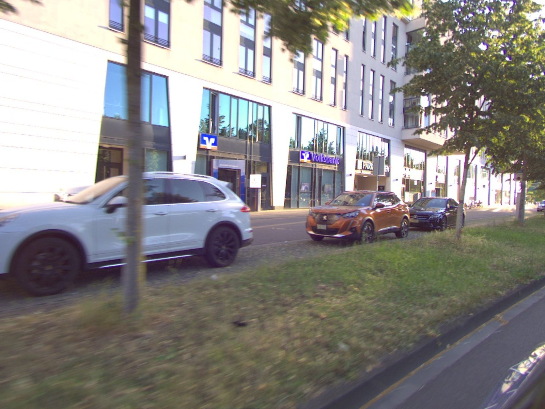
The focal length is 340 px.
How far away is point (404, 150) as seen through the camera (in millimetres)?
38351

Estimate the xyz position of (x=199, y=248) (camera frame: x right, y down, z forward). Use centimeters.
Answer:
(-130, 76, 592)

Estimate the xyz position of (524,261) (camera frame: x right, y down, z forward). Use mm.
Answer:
(5043, 1105, 7178)

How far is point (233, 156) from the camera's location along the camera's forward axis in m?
20.7

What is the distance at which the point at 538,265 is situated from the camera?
704 centimetres

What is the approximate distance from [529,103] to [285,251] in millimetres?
7167

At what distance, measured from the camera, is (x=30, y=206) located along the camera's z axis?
4581 millimetres

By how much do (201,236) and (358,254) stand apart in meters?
3.33

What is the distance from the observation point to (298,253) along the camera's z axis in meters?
7.84

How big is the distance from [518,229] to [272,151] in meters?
14.1

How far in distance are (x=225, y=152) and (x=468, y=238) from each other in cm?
1387

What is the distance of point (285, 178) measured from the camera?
2418 cm

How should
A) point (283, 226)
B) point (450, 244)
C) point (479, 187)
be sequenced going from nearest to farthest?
point (450, 244)
point (283, 226)
point (479, 187)

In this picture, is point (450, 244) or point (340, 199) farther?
point (340, 199)

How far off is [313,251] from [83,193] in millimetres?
4974

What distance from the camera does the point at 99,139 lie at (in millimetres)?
14863

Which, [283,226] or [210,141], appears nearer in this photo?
[283,226]

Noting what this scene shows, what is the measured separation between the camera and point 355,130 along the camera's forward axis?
3069 centimetres

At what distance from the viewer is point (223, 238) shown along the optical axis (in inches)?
248

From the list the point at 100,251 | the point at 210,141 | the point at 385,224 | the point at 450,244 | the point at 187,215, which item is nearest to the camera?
the point at 100,251

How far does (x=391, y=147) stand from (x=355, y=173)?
16.8 ft

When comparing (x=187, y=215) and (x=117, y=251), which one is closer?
(x=117, y=251)

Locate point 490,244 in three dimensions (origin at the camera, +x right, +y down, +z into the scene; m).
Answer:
(5.56, 0.99, 9.09)
